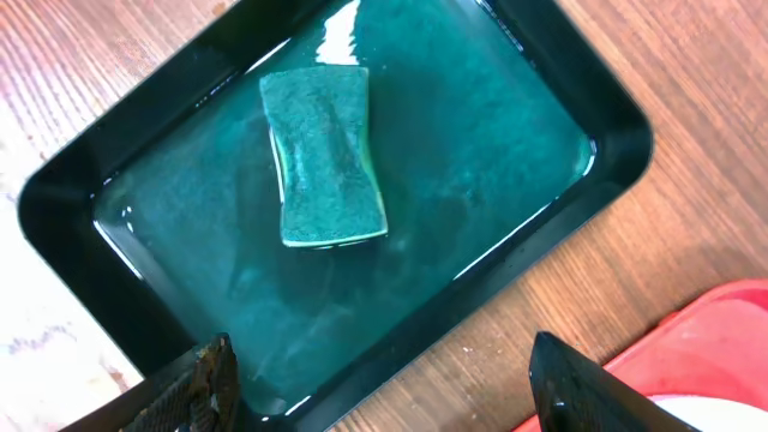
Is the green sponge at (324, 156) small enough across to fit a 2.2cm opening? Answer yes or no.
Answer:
No.
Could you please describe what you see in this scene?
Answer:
A black tray with a glossy, wet-looking teal interior sits on a wood-grain surface, and a green sponge lies inside it. Two dark gripper fingers reach in from the bottom edge. Part of a red object with something white beside it shows in the lower right corner.
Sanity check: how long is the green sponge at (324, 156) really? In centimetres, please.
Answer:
9.1cm.
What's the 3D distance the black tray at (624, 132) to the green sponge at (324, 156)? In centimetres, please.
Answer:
15.8cm.
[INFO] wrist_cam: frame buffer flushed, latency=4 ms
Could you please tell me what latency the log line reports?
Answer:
The log line reports a latency of 4 ms.
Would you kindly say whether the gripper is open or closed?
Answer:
The gripper is open.
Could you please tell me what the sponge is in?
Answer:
The black tray.
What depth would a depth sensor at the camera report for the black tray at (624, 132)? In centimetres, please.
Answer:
20.4cm.
